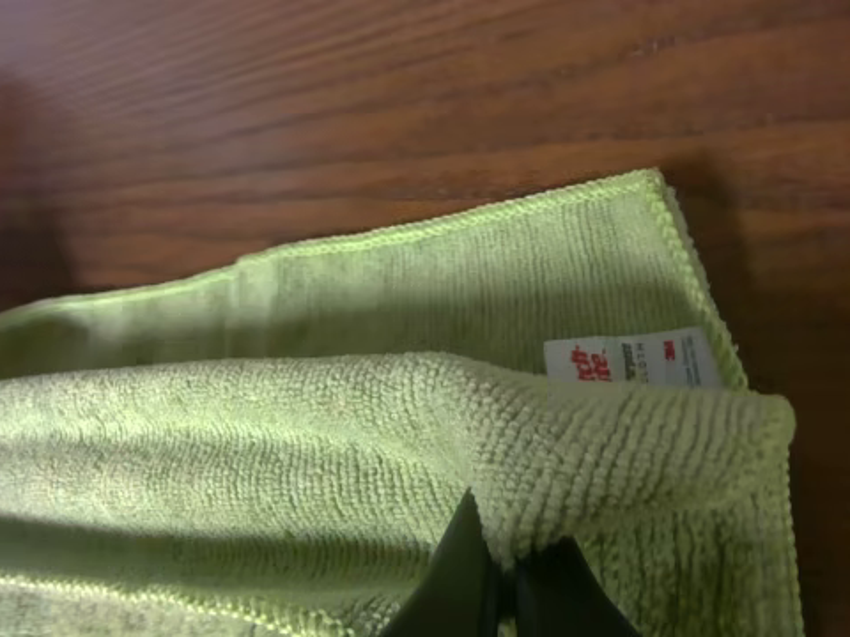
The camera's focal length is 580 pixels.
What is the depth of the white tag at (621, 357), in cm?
12.6
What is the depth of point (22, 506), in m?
0.19
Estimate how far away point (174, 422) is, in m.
0.17
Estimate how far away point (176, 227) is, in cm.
21.2
